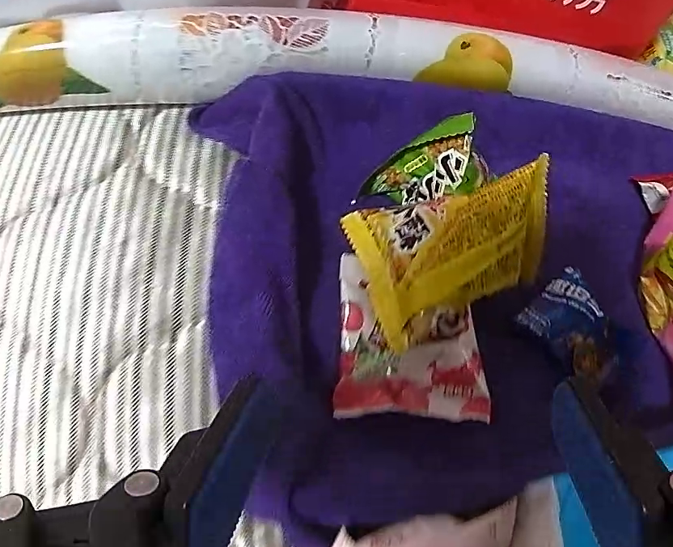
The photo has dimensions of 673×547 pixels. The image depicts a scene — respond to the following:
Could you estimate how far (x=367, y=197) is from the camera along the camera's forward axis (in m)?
0.245

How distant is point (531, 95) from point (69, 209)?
0.268 m

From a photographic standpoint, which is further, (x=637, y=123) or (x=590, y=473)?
(x=637, y=123)

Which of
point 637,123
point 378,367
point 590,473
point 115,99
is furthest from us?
point 637,123

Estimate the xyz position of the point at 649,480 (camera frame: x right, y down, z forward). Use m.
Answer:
(0.053, 0.038, 0.069)

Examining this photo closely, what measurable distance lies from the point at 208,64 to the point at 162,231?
8.8 centimetres

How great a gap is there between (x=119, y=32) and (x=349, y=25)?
4.81 inches

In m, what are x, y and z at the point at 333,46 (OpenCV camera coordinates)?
(-0.004, -0.115, 0.235)

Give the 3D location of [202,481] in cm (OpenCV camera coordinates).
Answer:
(-2.5, 3.6, 8.0)

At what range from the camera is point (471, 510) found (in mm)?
163

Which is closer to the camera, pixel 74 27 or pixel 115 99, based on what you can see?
pixel 74 27

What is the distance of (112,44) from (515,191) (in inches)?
8.32

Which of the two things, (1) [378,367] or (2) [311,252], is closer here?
(1) [378,367]

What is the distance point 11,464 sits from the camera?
0.179 meters

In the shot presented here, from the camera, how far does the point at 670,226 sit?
0.228 meters

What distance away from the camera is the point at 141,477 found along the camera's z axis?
0.080 meters

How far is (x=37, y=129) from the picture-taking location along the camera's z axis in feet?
0.833

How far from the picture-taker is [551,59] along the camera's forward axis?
0.250 metres

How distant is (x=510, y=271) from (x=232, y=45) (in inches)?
6.84

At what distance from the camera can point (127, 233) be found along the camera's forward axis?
23.6 centimetres

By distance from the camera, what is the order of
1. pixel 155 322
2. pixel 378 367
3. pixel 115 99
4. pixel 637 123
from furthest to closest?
pixel 637 123 > pixel 115 99 > pixel 155 322 > pixel 378 367

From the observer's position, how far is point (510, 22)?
0.912ft

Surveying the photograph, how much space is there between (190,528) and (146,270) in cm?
17.7
